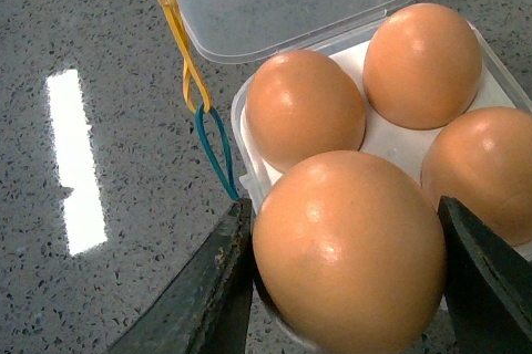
* **the egg @ column 350, row 248 width:** 3.6 centimetres
* **distance camera to the egg @ column 350, row 248:** 7.7 centimetres
